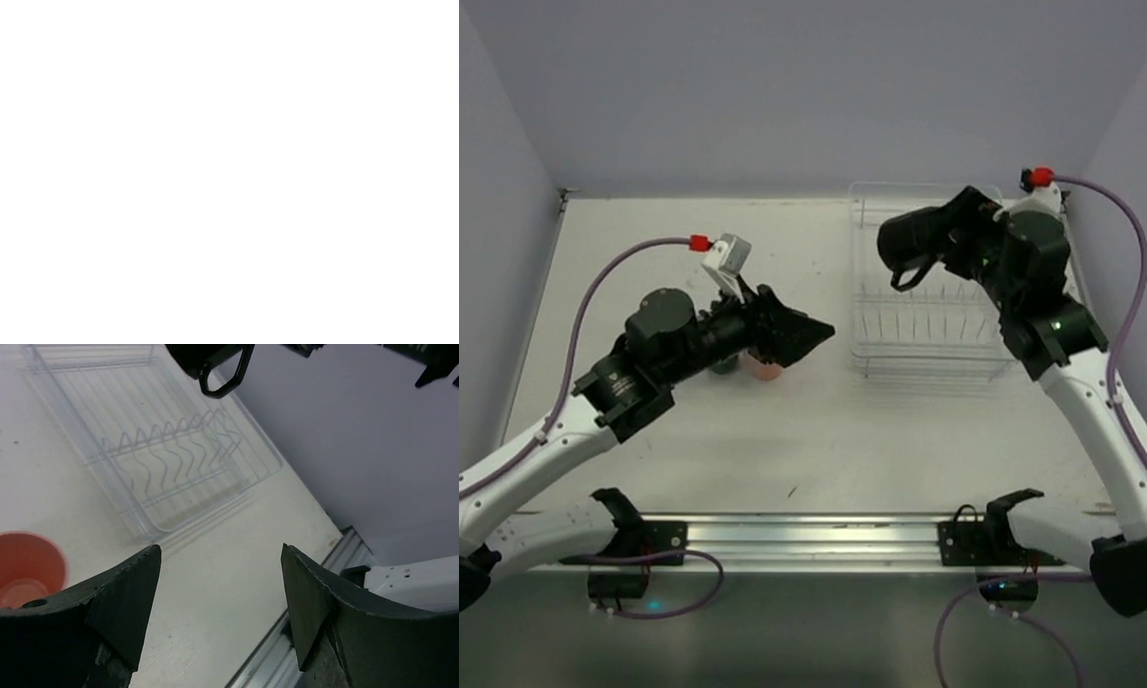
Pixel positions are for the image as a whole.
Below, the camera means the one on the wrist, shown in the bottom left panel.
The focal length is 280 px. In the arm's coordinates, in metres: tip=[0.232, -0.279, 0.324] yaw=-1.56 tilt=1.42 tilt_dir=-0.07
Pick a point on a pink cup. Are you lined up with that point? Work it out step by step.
Pink cup: at (29, 567)
Spot straight below the gripper: (114, 641)
Offset right in the picture ≈ -0.119 m
Offset up in the picture ≈ 0.067 m
Picture right, in the arm's axes = (cos(yaw), sin(yaw)) = (cos(-1.56), sin(-1.56)) = (0.011, -1.000)
Picture up, in the arm's axes = (-sin(yaw), cos(yaw)) = (1.000, 0.011)
Move = offset right * picture right + offset up * picture up = -0.119 * (0.011, -1.000) + 0.067 * (1.000, 0.011) = (0.066, 0.120) m
New position = tip + move = (0.232, -0.279) + (0.066, 0.120) = (0.298, -0.159) m
Length of the move = sqrt(0.066^2 + 0.120^2) = 0.137 m
Lined up (within 0.02 m)? 0.137 >= 0.02, so no
